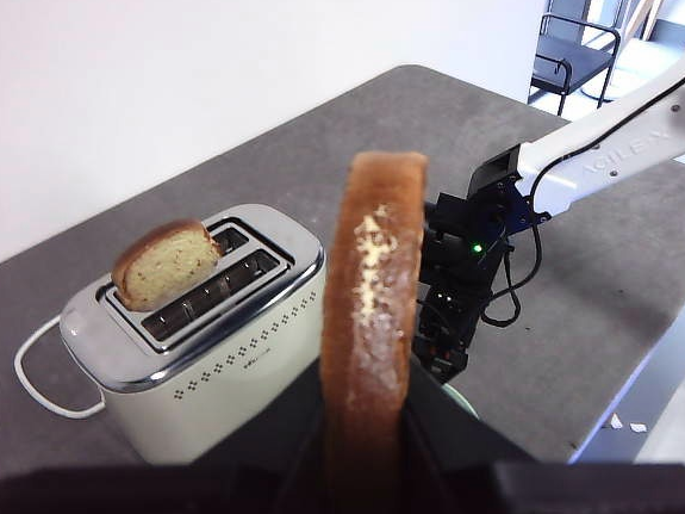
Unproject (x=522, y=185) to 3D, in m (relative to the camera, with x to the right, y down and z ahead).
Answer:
(0.161, -0.064, 0.478)

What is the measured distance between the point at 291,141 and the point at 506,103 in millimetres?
457

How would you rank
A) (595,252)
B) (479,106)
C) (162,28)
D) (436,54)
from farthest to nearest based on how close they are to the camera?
(436,54) → (479,106) → (162,28) → (595,252)

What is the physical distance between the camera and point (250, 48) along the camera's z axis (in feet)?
3.19

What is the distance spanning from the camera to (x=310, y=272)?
54.0 centimetres

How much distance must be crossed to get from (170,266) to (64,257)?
0.39 m

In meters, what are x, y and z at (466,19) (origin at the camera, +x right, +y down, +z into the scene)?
(0.319, -0.611, 1.381)

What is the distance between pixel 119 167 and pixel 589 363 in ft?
2.52

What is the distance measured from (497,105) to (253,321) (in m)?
0.82

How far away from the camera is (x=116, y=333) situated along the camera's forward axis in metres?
0.50

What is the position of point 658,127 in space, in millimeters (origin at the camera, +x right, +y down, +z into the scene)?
(248, -102, 417)

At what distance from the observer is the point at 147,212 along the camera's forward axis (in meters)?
0.91

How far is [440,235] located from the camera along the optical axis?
524 mm

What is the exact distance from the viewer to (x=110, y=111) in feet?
2.80

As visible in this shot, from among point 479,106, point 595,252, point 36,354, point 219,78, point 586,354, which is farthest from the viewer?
point 479,106

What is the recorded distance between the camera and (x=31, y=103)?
77.1 centimetres

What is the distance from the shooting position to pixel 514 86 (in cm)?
174.1

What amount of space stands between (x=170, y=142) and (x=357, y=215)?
93.0 cm

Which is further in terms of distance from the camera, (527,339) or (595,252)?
(595,252)

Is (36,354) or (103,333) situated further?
(36,354)

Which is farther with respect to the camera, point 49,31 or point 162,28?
point 162,28

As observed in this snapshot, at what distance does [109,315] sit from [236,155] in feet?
1.82

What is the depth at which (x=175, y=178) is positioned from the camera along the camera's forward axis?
974 millimetres
